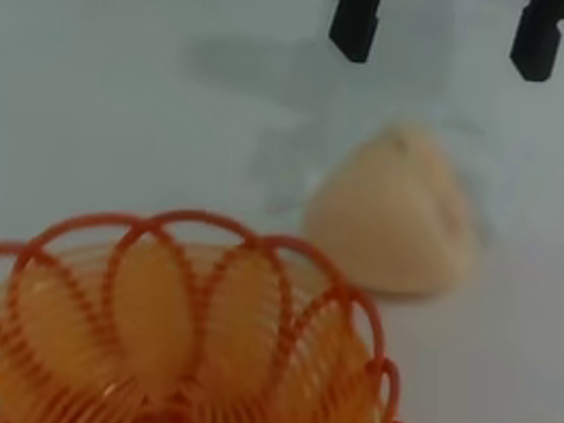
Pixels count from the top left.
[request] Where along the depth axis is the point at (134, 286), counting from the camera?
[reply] roughly 39.3 centimeters
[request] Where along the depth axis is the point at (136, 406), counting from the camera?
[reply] roughly 37.1 centimeters
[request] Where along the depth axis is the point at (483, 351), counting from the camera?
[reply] roughly 43.1 centimeters
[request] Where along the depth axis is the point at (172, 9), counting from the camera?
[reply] roughly 64.8 centimeters
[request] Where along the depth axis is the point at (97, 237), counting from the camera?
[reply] roughly 45.6 centimeters
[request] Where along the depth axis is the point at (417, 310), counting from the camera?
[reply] roughly 44.7 centimeters
